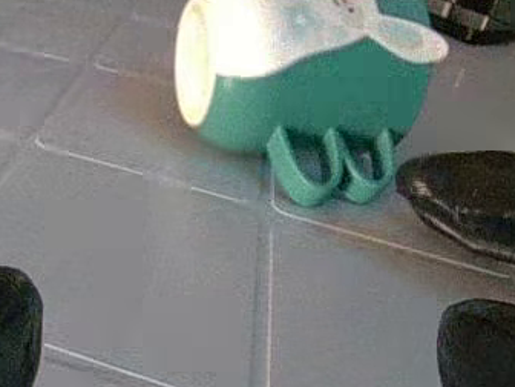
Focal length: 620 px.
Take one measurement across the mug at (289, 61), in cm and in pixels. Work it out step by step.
Real size ≈ 11.2 cm
Opposite edges: (181, 12), (416, 118)
Apparent size = √((416 - 181)² + (118 - 12)²) = 258 px
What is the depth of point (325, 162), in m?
0.27
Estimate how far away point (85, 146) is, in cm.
27.6
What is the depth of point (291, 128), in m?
0.26
